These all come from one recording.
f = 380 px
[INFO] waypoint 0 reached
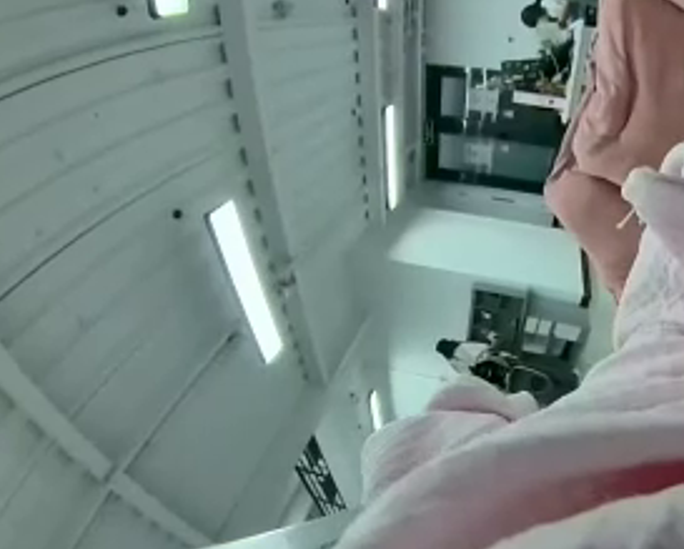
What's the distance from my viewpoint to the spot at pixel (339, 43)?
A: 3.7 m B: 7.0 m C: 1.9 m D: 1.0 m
A
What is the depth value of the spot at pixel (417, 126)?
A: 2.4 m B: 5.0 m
B
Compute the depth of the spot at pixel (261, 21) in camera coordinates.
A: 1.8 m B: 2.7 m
B
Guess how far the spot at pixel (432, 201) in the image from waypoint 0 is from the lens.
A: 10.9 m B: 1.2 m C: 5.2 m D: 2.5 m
C
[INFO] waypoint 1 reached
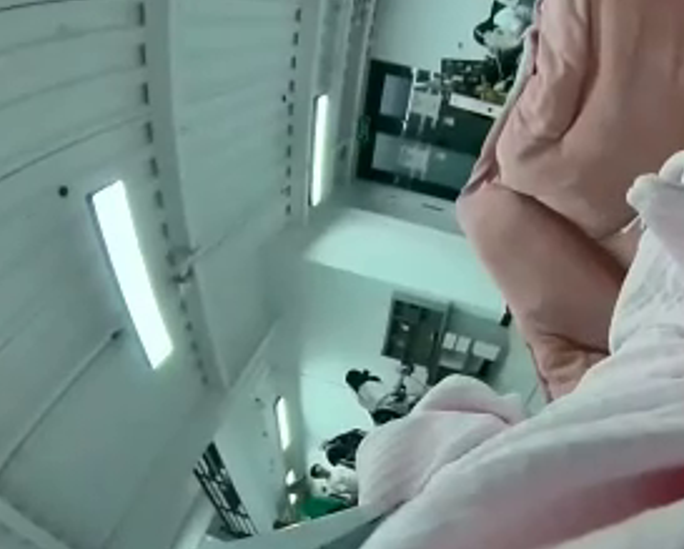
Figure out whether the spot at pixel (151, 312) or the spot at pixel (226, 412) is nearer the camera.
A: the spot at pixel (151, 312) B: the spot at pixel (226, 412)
A
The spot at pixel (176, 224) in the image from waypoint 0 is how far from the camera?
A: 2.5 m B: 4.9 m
A
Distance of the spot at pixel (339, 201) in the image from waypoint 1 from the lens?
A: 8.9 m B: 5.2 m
B
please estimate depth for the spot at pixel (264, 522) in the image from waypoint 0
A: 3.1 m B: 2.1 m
A
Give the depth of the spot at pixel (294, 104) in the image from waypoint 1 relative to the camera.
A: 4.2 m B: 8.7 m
A
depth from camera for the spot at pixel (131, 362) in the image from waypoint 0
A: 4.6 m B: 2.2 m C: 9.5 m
B
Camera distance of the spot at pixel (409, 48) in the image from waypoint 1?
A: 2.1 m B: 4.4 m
B
